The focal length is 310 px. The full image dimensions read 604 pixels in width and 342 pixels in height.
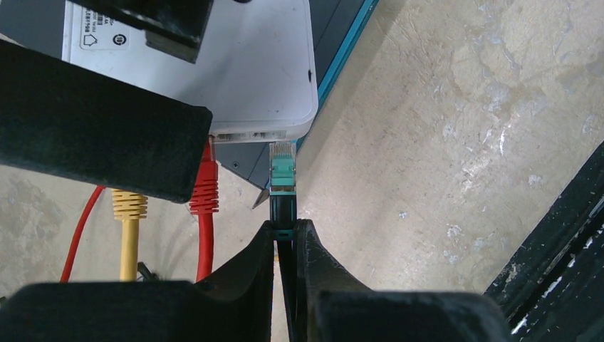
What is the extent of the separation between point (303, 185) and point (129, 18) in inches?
9.51

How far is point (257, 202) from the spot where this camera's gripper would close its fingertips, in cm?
15.0

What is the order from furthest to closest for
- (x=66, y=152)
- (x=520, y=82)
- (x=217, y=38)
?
(x=520, y=82), (x=217, y=38), (x=66, y=152)

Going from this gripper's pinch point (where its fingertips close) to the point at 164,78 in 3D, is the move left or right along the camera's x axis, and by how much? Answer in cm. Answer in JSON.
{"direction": "left", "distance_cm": 5.0}

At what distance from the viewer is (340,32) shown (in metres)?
0.219

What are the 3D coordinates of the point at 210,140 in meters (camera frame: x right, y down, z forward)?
(-0.041, -0.014, 0.129)

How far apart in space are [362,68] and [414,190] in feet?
0.379

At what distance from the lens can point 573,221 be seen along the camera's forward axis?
0.820ft

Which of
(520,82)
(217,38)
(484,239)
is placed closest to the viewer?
(217,38)

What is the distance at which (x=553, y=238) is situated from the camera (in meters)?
0.254

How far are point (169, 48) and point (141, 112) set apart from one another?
0.052 ft

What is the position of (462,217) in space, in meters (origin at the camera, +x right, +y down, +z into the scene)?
(0.135, 0.038, 0.264)

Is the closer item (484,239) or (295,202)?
(295,202)

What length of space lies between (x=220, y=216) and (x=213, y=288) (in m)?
0.245

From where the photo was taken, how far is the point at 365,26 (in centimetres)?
25.6

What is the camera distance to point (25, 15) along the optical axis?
263 mm

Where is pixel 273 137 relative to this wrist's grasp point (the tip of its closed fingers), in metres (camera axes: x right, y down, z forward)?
(-0.007, -0.040, -0.014)

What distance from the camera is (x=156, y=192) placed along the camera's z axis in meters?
0.063

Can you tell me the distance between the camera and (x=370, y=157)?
27.1 cm

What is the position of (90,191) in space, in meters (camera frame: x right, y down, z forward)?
(-0.235, 0.019, 0.329)

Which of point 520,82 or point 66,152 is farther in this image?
point 520,82

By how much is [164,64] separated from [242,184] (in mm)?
179

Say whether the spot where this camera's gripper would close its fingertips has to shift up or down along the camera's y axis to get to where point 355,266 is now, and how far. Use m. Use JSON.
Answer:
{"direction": "down", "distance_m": 0.063}

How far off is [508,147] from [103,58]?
0.281 m

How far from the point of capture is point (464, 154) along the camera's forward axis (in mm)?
257

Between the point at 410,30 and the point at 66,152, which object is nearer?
the point at 66,152

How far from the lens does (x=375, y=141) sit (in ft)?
0.881
